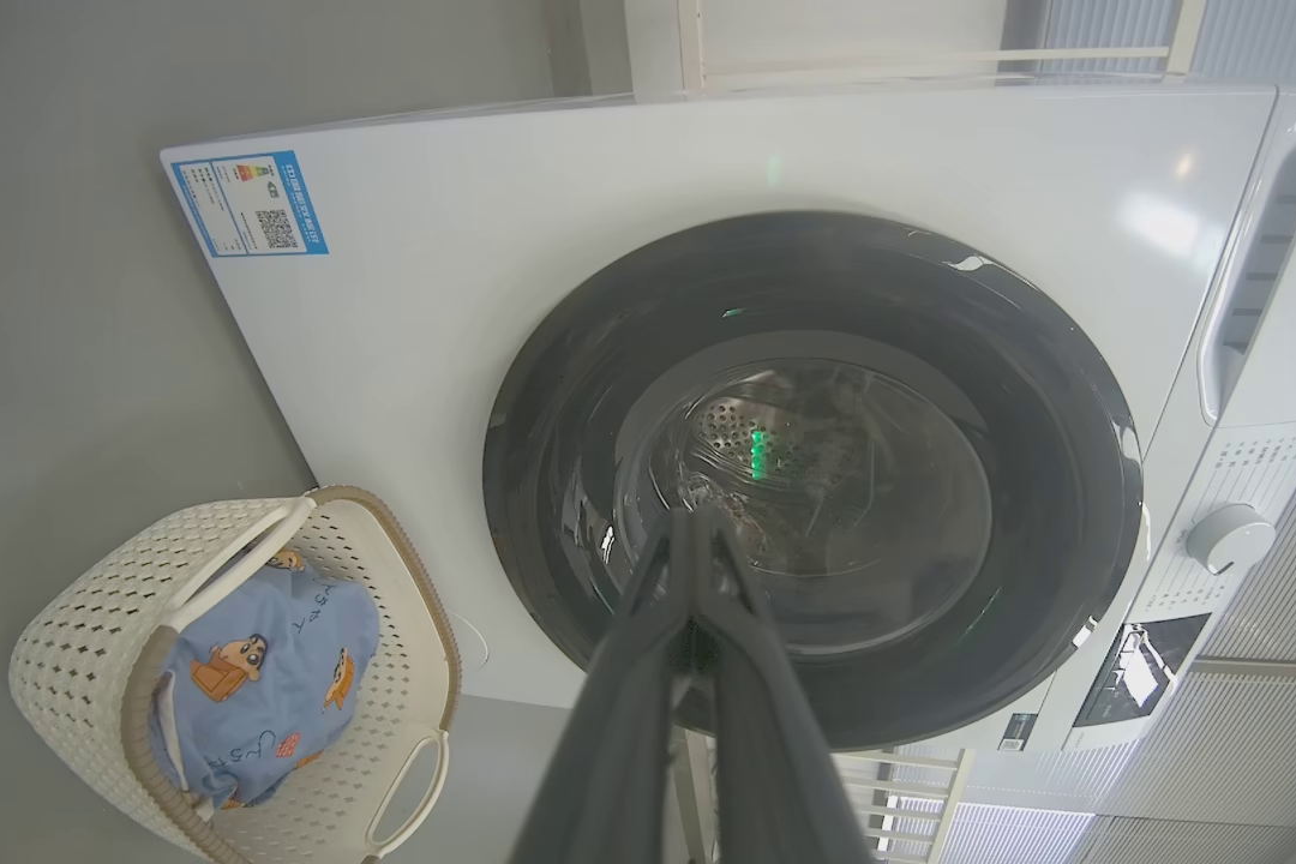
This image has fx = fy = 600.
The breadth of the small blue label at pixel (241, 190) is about 6.4 cm.
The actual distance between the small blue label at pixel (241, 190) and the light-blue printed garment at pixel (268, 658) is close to 30.8 cm.
